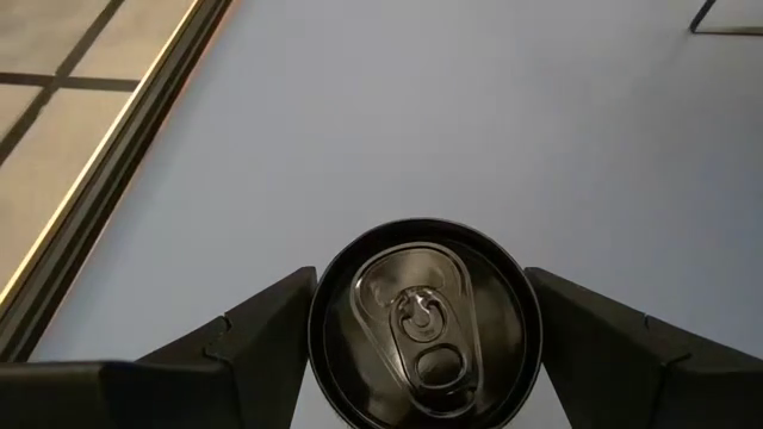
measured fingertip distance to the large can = 1.6 centimeters.
